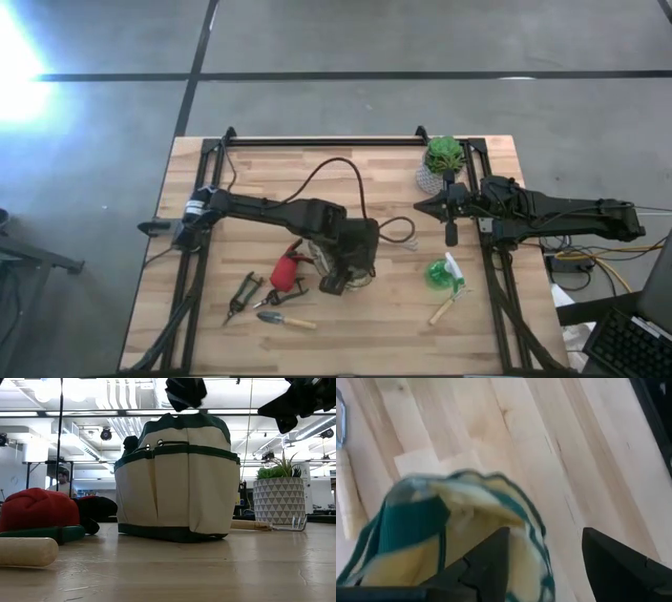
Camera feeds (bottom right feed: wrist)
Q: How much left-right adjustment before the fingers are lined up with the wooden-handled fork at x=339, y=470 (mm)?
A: Around 201 millimetres left.
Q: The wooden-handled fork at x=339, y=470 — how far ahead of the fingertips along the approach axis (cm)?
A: Roughly 14.1 centimetres.
